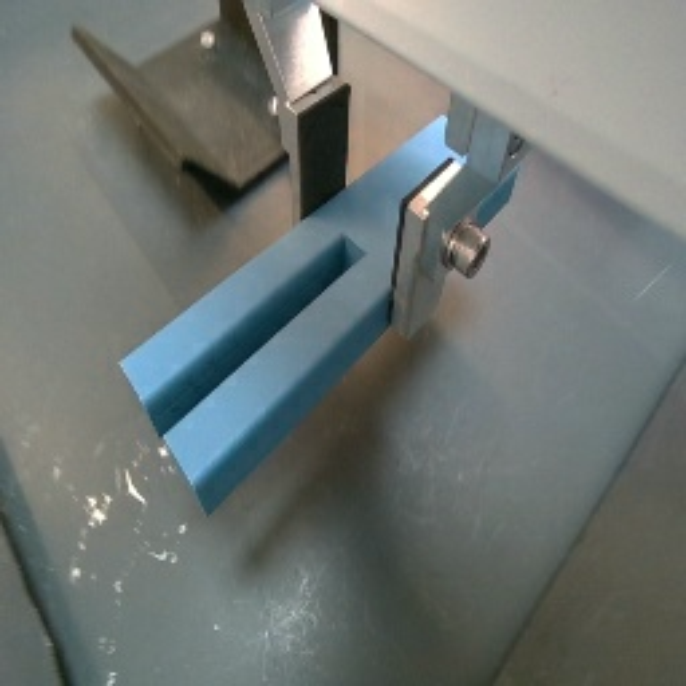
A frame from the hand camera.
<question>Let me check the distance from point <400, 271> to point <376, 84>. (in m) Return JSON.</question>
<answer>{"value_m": 0.197}</answer>
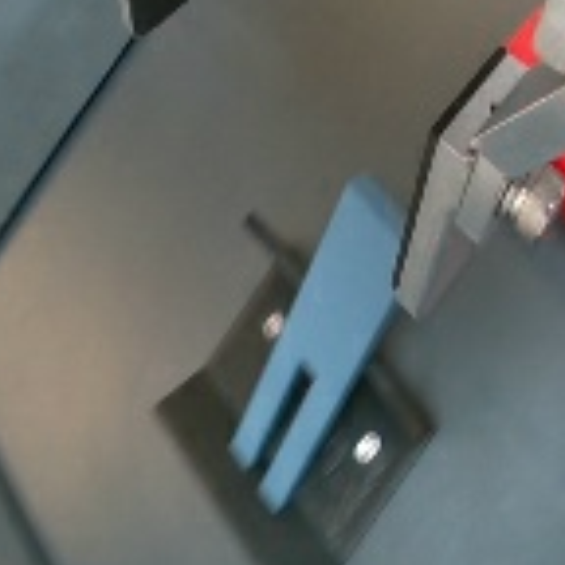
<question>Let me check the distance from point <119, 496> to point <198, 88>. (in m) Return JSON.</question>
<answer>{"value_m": 0.211}</answer>
